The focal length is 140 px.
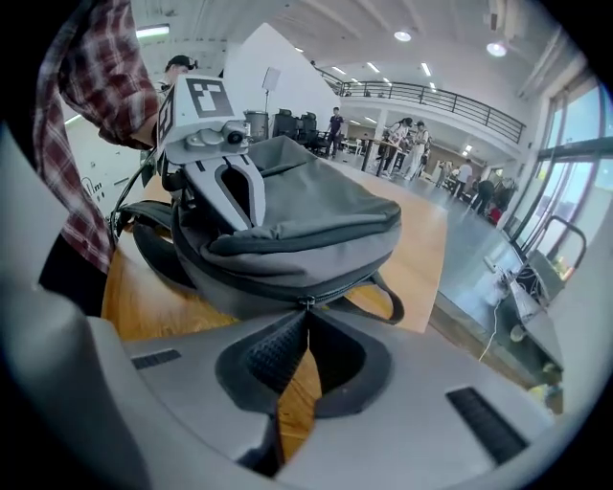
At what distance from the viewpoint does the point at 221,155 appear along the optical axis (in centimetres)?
13.9

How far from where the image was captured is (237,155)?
0.523 ft

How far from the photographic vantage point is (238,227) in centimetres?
13.6

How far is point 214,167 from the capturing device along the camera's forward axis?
5.14 inches

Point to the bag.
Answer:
(306, 219)

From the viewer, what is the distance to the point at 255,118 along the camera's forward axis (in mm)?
2469

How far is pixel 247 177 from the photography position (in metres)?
0.162

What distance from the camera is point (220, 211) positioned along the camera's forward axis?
0.127 meters

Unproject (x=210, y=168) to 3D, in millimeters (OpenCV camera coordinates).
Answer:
(-105, -75, 127)

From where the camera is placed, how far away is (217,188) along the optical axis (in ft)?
0.422
